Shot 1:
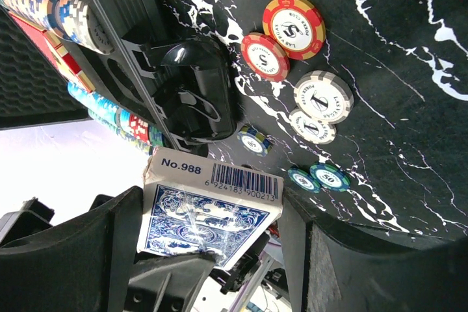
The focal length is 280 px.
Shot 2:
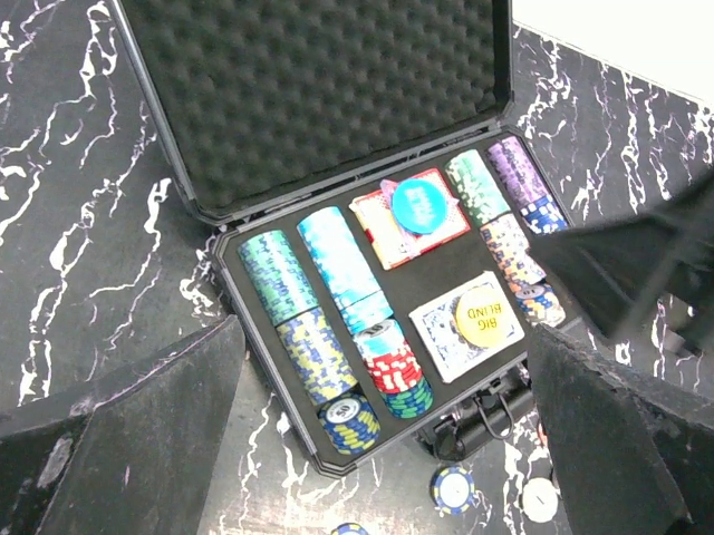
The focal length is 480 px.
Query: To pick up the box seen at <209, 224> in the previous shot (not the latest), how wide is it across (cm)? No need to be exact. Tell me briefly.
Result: It's about 6 cm across.
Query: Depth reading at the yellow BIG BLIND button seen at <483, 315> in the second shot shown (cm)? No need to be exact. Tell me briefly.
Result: 41 cm from the camera.
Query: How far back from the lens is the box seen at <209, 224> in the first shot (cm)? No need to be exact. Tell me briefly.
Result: Its depth is about 15 cm.
